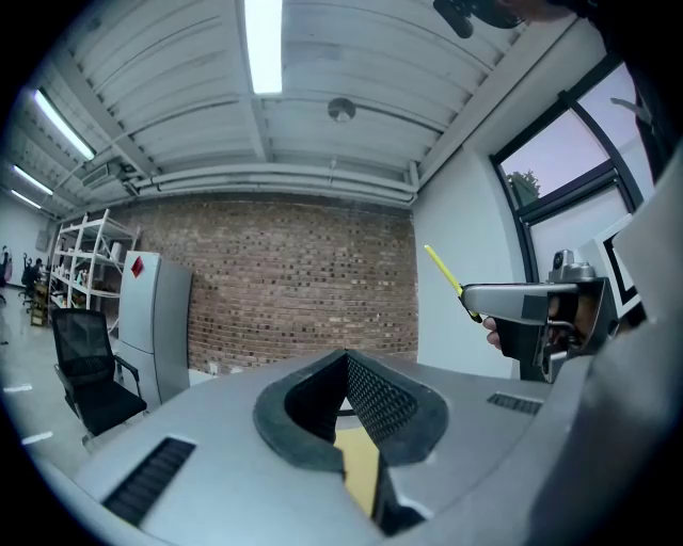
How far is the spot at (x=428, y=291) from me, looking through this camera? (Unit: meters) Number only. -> 1.62
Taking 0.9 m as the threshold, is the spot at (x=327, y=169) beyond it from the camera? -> yep
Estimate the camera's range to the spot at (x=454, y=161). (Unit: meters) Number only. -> 1.21
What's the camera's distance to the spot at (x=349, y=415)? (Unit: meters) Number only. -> 1.36
